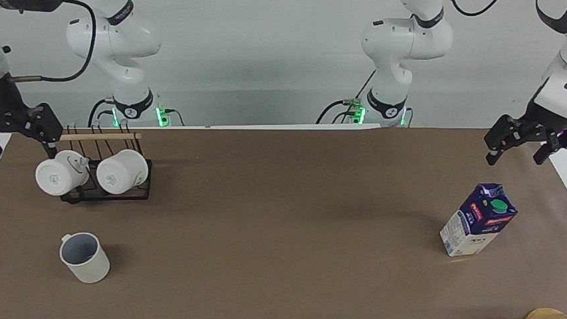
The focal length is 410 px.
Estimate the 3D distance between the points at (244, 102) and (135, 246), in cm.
114.3
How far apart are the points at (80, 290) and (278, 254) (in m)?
0.462
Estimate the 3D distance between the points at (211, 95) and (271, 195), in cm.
98.3
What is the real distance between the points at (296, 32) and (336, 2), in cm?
19.3
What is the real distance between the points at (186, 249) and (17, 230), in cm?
42.8
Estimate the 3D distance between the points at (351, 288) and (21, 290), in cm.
75.5
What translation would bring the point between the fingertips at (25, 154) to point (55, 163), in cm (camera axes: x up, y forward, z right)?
1.1, 24.0, -7.1
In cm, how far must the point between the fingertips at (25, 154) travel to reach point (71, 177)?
25.8
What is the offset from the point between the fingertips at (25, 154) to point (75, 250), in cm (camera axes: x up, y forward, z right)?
-19.0, 22.9, -2.0
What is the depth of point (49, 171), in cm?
94.3
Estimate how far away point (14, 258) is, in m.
0.972
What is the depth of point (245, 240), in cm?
101.7
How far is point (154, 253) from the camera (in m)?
0.991
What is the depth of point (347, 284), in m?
0.950
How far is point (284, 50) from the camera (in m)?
1.735
